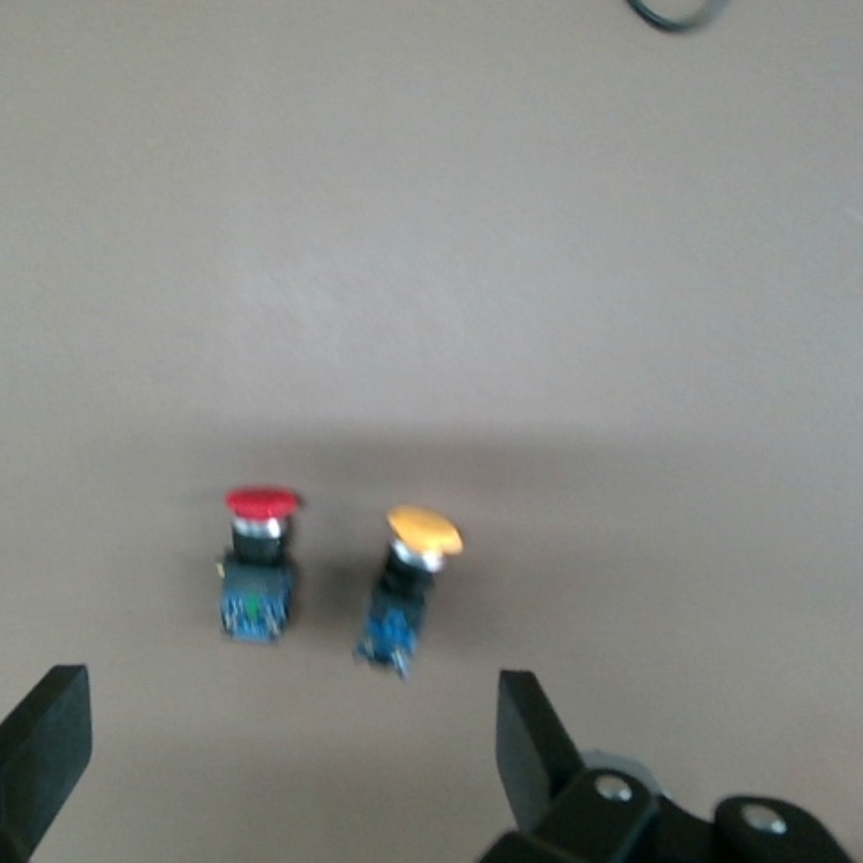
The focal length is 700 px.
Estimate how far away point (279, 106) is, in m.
0.370
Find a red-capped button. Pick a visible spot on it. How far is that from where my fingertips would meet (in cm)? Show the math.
Where the fingertips would meet: at (300, 687), depth ≈ 16.4 cm
Red-capped button: at (259, 502), depth ≈ 37.2 cm
Forward = object depth - fingertip depth = 37.2 - 16.4 = 20.8 cm
Right of the fingertips ≈ -3.5 cm
Down from the fingertips ≈ -2.3 cm
Total distance = √(forward² + right² + down²) = √(20.8² + (-3.5)² + (-2.3)²) = 21.2 cm
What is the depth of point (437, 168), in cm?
36.7
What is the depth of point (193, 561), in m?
0.400
